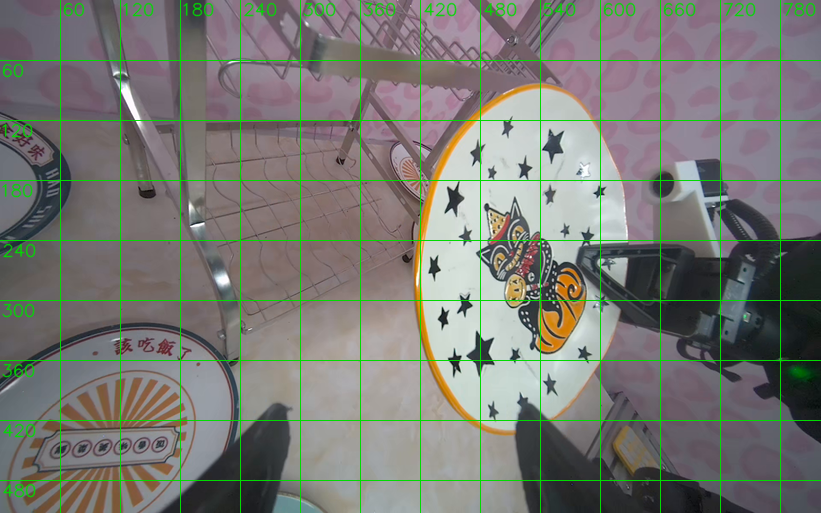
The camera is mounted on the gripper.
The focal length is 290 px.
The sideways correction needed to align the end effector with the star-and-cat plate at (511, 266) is 0.08 meters right.
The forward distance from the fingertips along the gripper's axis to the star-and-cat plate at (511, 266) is 0.12 meters.
